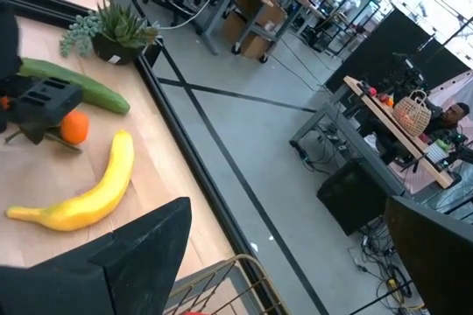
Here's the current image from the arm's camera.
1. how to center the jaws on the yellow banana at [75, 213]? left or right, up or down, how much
217 millimeters to the left, then 112 millimeters down.
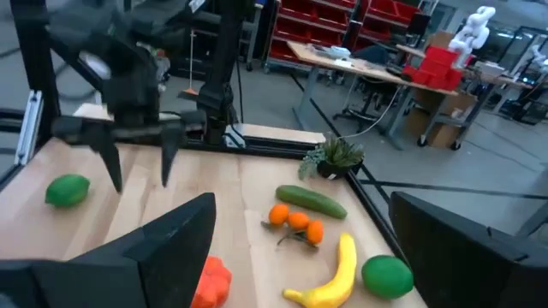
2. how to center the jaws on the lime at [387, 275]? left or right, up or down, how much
170 millimeters to the right, then 282 millimeters down.
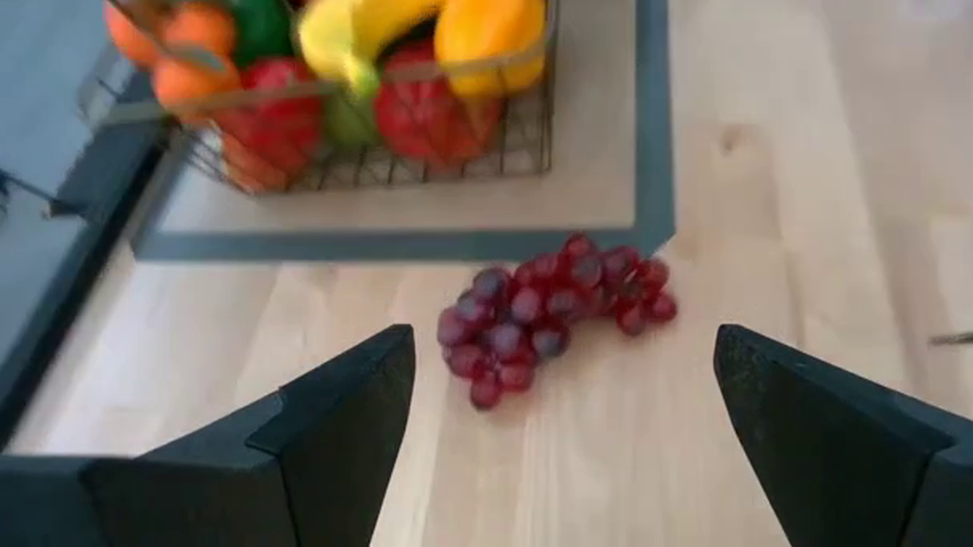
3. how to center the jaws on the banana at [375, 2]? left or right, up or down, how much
83 millimeters to the left, then 91 millimeters up.
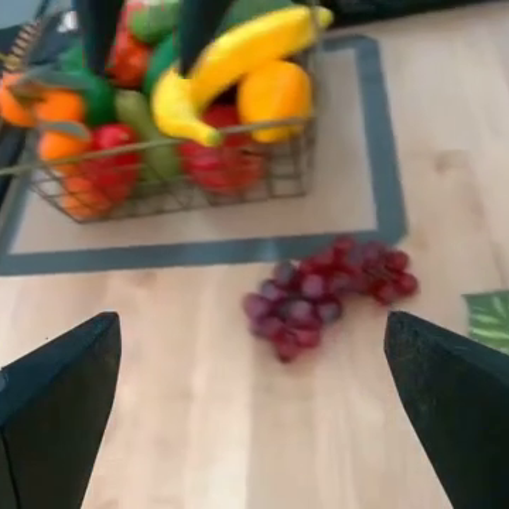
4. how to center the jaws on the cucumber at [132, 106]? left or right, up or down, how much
82 millimeters to the left, then 44 millimeters up.
